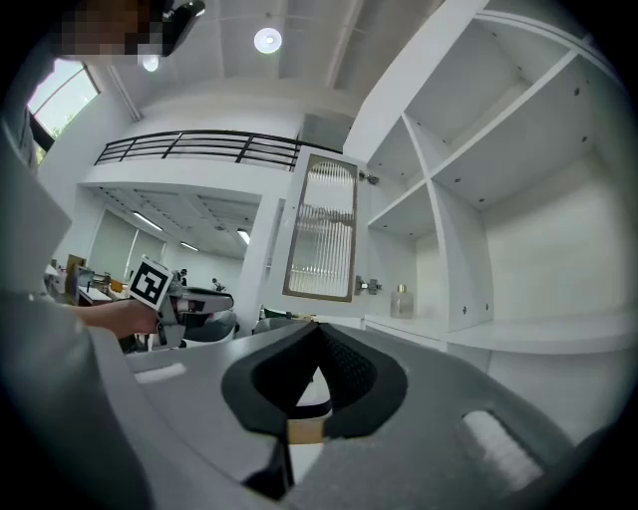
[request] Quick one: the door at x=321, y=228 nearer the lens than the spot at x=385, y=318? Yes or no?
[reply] No.
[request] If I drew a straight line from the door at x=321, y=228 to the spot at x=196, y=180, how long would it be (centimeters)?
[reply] 202.1
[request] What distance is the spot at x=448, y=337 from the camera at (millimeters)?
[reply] 177
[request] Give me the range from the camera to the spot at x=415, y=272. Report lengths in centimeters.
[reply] 53.0
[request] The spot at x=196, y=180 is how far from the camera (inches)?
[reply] 58.6
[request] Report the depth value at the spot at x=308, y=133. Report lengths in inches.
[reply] 113.4
